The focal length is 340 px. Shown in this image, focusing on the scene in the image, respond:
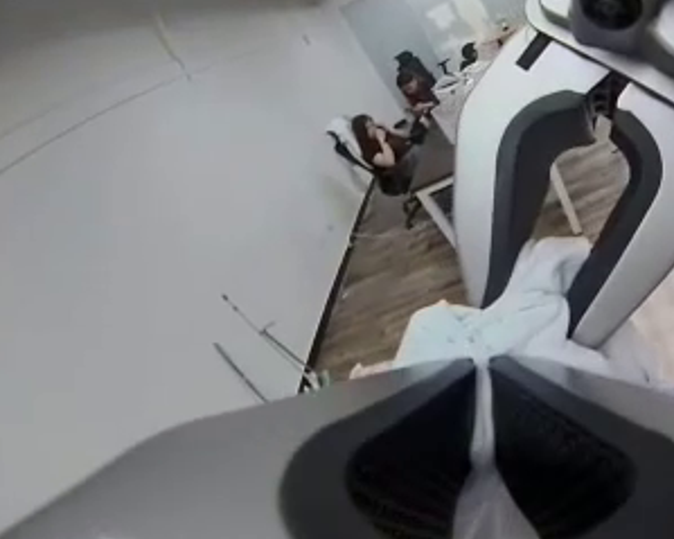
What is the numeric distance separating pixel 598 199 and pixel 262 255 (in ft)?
7.143

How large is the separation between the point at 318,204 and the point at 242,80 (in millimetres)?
1217

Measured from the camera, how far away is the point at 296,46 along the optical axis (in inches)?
131.93

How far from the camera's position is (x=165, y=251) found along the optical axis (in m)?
1.926

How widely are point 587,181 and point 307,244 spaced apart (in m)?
2.090

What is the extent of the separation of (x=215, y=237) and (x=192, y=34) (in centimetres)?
156.3

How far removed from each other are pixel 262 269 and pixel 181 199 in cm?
67.2

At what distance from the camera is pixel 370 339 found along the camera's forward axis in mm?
2276

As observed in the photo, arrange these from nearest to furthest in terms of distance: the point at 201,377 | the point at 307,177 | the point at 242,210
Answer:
the point at 201,377
the point at 242,210
the point at 307,177

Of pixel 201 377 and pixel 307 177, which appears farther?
pixel 307 177

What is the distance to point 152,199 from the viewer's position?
1925 millimetres

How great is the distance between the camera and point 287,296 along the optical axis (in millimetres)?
2507

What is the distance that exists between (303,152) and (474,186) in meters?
3.126

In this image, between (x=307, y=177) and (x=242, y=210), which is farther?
(x=307, y=177)

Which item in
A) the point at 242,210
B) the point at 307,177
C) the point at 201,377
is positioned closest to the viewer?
the point at 201,377

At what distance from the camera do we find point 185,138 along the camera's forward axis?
217.7cm

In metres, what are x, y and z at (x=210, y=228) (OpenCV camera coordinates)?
(-0.776, -0.225, 2.191)

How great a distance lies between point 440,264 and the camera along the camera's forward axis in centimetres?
224.3

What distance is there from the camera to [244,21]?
2782 mm

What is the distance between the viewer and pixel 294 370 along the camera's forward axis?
91.77 inches

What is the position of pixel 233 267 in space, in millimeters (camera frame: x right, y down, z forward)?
(-641, -4, 2249)

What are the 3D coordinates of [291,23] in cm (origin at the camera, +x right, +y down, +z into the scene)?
(-69.0, -263.9, 335.5)
